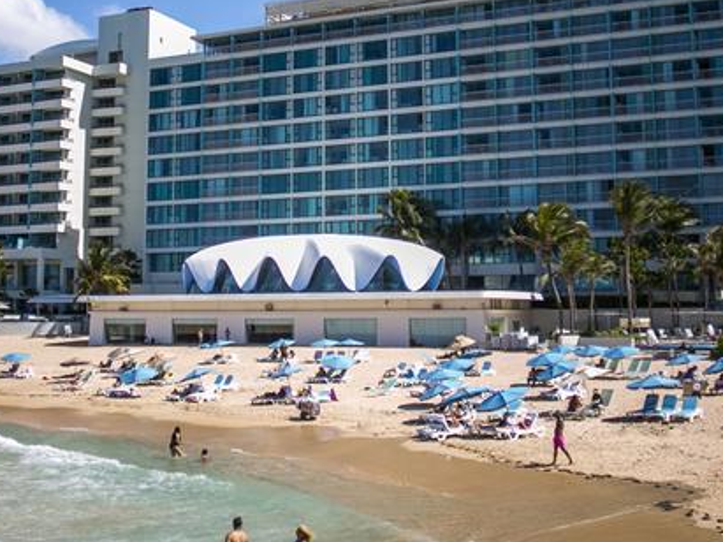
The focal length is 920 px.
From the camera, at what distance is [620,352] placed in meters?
48.2

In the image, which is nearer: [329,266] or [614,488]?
[614,488]

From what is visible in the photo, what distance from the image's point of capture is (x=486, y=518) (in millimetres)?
22356

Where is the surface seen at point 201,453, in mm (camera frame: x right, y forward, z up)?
(-5389, 32139, -6140)

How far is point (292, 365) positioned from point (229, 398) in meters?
5.89

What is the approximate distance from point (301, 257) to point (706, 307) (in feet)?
115

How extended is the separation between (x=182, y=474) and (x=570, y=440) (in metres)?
12.5

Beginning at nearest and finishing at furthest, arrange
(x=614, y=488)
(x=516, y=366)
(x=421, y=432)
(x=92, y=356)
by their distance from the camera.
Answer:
(x=614, y=488) → (x=421, y=432) → (x=516, y=366) → (x=92, y=356)

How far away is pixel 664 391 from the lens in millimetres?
37315

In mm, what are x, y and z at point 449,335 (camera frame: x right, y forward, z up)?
(6115, 63387, -4371)

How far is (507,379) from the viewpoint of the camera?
45127 millimetres

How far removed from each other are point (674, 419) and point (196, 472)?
1617cm

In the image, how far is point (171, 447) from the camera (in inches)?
1299

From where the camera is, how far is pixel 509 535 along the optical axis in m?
20.7

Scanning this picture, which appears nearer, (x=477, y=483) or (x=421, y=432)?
(x=477, y=483)

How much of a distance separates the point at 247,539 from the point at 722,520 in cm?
1033

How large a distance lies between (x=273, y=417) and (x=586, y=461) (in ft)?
53.4

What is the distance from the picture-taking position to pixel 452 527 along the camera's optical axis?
21.9 m

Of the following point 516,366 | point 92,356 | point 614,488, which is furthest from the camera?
point 92,356

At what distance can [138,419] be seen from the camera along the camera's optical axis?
42196 millimetres

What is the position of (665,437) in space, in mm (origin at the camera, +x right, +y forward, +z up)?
(9778, 29435, -5310)

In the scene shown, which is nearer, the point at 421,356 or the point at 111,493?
the point at 111,493

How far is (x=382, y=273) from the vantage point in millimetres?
73076
